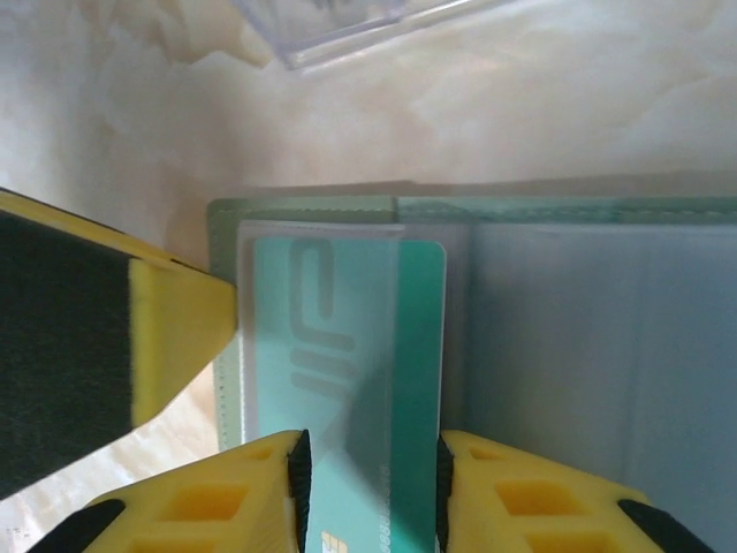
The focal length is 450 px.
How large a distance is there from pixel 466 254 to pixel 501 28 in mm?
45

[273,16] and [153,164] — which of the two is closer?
[273,16]

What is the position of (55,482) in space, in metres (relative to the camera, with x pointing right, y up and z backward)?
(-0.140, -0.090, -0.201)

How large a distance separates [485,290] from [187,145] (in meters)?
0.096

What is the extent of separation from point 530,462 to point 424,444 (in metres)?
0.023

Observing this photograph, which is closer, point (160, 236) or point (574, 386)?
point (574, 386)

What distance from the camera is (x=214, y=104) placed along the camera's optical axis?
0.125m

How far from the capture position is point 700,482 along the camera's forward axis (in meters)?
0.078

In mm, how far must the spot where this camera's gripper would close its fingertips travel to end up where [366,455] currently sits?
6

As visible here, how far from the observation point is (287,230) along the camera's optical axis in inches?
4.25

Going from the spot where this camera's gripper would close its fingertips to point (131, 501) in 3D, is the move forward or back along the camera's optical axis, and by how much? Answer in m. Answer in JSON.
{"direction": "back", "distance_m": 0.030}

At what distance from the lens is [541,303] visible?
3.60 inches

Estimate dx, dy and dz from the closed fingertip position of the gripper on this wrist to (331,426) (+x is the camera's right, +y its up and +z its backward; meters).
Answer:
(-0.009, 0.002, -0.010)

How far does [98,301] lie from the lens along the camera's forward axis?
83 millimetres

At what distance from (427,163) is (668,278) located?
51mm

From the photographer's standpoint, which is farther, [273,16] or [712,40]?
[273,16]

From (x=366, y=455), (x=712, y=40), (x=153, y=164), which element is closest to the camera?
(x=712, y=40)

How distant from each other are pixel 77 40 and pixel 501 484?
18.0 cm

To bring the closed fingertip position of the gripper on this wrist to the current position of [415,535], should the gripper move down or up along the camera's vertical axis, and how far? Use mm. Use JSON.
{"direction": "down", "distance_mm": 18}

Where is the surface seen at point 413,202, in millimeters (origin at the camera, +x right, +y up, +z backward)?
(10, 18, -101)

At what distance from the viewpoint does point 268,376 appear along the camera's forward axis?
0.374 feet

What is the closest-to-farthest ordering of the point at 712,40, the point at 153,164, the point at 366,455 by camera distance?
the point at 712,40, the point at 366,455, the point at 153,164

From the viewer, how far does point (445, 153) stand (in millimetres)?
97

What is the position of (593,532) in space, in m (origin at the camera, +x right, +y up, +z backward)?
(0.028, -0.032, -0.057)

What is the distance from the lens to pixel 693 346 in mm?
78

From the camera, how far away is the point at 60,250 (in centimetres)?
7.8

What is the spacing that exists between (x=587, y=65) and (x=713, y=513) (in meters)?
0.082
